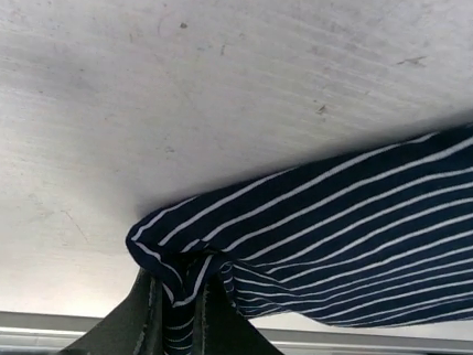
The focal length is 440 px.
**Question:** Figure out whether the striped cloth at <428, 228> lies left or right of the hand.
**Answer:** Right, that's it.

